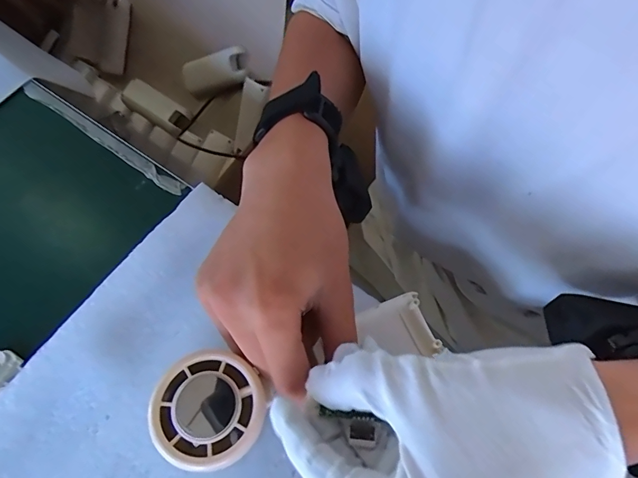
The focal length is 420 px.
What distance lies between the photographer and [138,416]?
0.252 metres

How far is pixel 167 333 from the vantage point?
270 mm

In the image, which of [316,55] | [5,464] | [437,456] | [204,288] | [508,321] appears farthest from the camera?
[508,321]

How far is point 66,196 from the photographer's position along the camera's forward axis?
38.3 centimetres

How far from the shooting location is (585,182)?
0.208m

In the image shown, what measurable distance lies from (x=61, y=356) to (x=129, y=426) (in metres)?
0.066

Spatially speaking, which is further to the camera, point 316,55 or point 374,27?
point 316,55

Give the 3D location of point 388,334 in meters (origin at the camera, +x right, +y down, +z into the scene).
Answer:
(0.044, 0.060, 0.264)

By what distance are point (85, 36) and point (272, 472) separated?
2.126 ft

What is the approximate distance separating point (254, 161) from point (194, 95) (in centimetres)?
35.7

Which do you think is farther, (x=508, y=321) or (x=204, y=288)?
(x=508, y=321)

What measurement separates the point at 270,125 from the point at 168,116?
0.368m

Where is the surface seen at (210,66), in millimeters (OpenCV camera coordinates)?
(-138, -219, 533)

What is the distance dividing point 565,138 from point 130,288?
0.273 metres

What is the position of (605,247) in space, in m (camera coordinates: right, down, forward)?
(0.154, 0.004, 0.225)

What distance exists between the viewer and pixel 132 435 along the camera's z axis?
0.248 metres

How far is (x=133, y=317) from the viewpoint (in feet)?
0.911

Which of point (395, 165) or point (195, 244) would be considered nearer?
point (195, 244)

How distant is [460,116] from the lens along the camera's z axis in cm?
23.4

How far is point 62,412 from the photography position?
256mm

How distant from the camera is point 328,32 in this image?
33.5 centimetres

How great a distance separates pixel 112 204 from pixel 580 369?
0.393m

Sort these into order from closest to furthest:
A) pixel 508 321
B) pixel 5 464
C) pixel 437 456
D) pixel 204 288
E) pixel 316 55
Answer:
1. pixel 437 456
2. pixel 204 288
3. pixel 5 464
4. pixel 316 55
5. pixel 508 321
